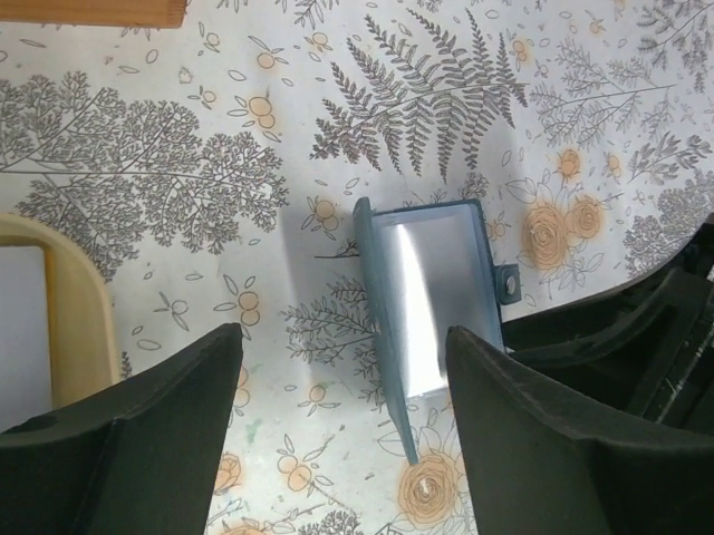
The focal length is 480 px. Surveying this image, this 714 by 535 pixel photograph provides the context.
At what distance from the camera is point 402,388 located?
9.49 inches

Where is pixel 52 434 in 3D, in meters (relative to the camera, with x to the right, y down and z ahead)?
(-0.042, 0.023, 0.065)

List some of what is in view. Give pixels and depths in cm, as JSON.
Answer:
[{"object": "holder", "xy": [428, 301], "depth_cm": 25.0}, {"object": "yellow tray", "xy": [88, 323], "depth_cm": 19.1}]

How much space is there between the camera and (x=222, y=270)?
0.737ft

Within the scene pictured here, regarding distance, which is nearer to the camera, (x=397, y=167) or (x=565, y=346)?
(x=565, y=346)

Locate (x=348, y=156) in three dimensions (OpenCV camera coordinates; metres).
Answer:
(-0.005, -0.059, 0.256)

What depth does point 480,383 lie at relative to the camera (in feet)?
0.360

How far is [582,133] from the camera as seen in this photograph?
0.333 meters

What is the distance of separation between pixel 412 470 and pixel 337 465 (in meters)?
0.046

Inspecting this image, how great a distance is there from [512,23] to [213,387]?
301mm

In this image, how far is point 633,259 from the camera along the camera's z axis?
0.348 metres

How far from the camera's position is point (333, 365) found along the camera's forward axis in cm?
24.6

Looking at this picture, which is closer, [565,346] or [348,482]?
[565,346]

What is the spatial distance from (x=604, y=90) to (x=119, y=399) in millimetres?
372

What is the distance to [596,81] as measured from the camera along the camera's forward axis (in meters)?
0.341

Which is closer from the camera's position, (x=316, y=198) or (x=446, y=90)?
(x=316, y=198)

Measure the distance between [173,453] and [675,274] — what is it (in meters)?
0.155

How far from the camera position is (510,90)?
0.306 m
